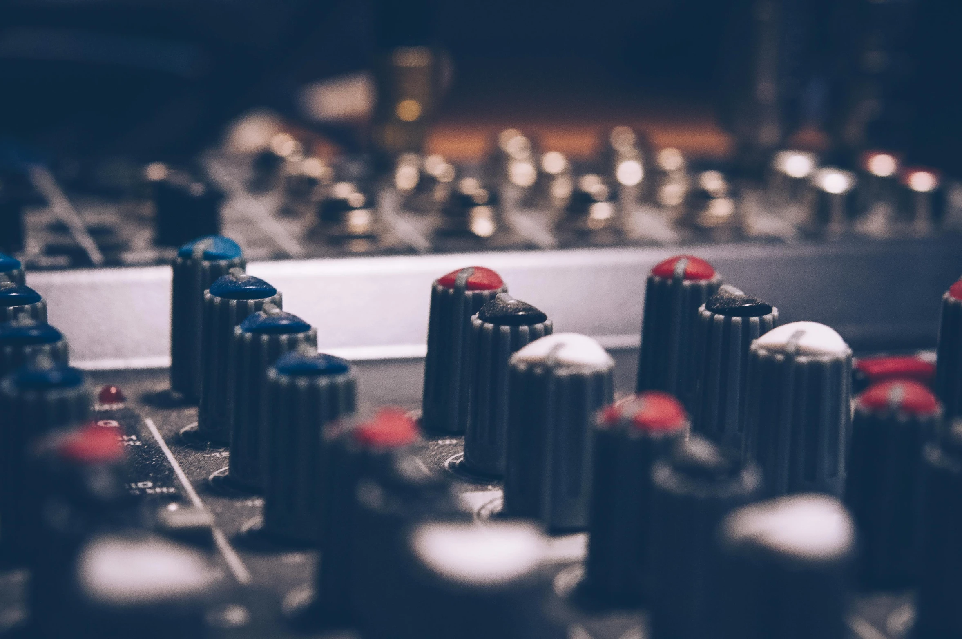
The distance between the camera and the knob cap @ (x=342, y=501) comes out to 17 centimetres.
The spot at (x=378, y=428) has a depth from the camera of 17 centimetres.
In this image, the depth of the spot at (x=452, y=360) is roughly 22 centimetres.
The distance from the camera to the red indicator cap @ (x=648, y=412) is 17 centimetres.
